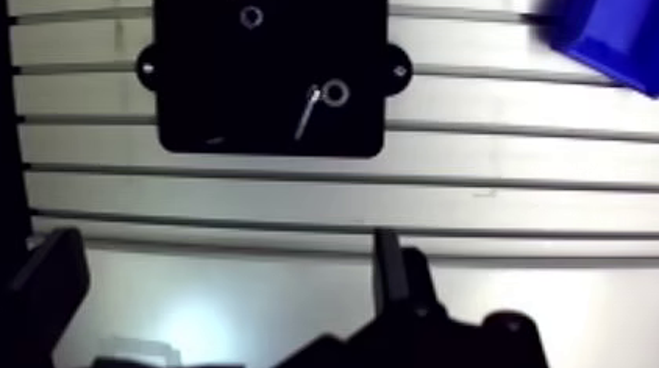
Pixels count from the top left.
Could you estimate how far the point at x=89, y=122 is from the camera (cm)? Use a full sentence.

Relative to the camera, the point at x=89, y=122 sits at a depth of 54.4 centimetres.

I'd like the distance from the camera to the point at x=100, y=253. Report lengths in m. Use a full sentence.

The camera sees the point at x=100, y=253 at a depth of 0.569 metres.

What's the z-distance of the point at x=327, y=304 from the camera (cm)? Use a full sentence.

The point at x=327, y=304 sits 57.0 centimetres from the camera.

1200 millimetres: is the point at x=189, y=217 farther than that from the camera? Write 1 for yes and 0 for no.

0

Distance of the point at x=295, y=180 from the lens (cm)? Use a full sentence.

The camera is separated from the point at x=295, y=180 by 54.6 centimetres.

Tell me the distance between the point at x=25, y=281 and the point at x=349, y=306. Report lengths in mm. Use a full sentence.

The distance from the point at x=25, y=281 to the point at x=349, y=306 is 456 millimetres.

